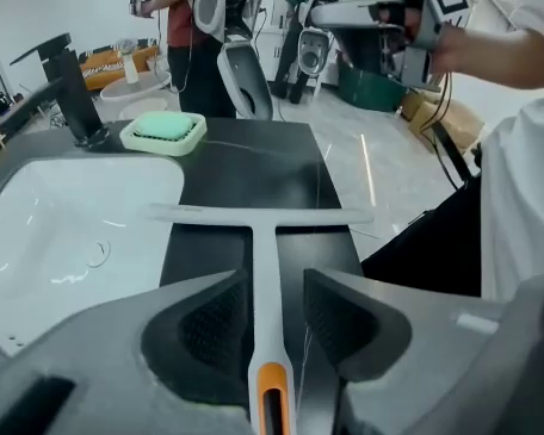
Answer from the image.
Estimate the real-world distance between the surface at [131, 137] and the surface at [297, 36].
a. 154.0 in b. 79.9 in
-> b
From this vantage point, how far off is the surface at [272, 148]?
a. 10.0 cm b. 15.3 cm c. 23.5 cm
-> c
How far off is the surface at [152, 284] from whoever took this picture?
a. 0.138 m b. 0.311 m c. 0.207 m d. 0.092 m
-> a
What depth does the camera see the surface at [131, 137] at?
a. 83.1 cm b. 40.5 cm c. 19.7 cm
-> c
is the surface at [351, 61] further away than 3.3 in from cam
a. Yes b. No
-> a
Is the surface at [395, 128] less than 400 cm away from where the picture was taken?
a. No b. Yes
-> b
